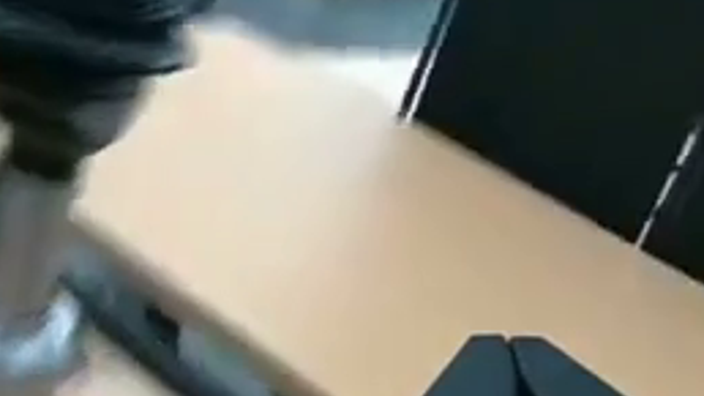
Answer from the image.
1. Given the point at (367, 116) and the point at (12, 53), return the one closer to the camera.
The nearer one is the point at (12, 53).
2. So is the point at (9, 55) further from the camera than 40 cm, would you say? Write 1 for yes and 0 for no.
0
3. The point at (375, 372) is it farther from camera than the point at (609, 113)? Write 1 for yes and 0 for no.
0
